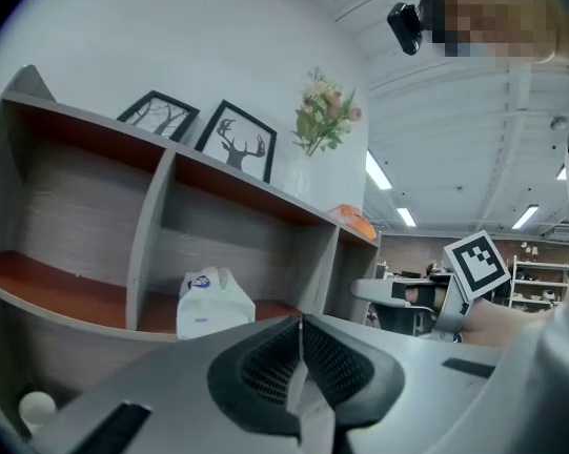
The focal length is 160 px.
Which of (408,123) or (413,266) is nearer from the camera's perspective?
(408,123)

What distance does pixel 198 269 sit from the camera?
0.29 m

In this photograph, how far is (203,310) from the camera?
16.7cm

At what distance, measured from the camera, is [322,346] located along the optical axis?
0.08 m

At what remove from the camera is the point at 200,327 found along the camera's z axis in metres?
0.16

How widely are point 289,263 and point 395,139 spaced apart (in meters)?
2.35

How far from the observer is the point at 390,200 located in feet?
9.52

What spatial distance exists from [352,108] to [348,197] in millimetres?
352

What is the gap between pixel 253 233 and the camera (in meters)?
0.36

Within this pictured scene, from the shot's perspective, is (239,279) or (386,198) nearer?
(239,279)

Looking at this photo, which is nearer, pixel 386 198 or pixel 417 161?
pixel 417 161

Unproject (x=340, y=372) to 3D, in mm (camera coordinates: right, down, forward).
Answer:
(27, 77, 61)

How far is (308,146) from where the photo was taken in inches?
13.35

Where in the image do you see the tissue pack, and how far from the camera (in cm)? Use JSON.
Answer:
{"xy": [214, 302], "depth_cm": 17.7}

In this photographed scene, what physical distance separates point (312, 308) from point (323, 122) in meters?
0.40

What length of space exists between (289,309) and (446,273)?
305 mm

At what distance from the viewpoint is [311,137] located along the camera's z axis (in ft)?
1.06

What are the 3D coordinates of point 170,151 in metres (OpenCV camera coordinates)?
(-0.129, -0.085, 0.153)
